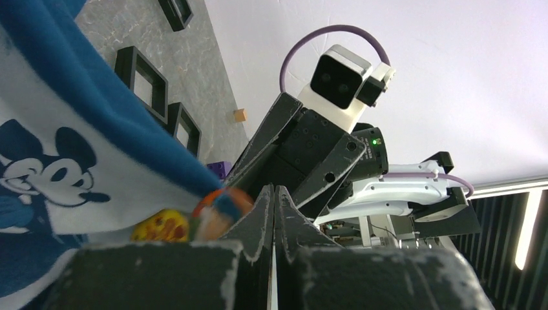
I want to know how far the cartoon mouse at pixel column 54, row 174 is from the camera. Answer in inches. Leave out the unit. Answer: 6.8
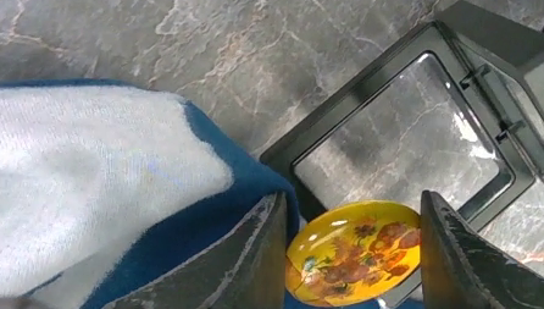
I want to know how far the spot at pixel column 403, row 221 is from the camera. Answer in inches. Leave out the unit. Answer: 5.4
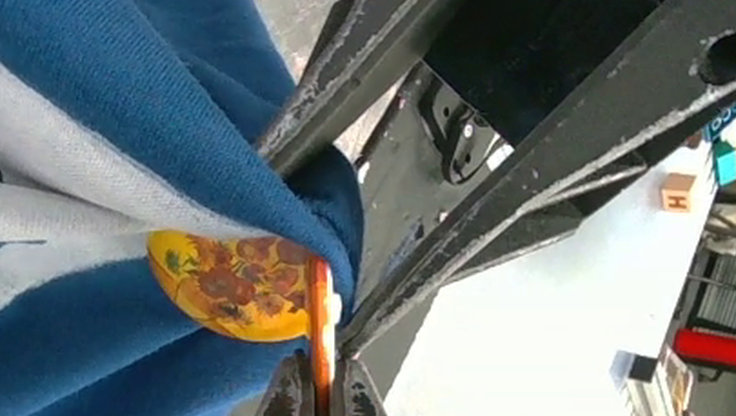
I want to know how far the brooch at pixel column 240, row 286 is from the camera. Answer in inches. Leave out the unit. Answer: 5.6
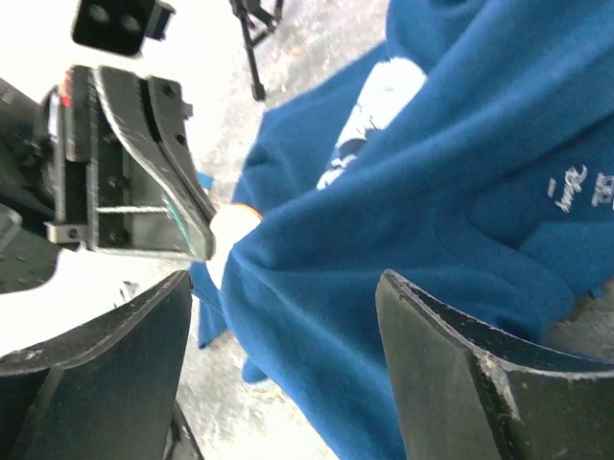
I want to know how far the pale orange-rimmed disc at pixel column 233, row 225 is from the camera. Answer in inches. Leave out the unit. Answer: 6.9
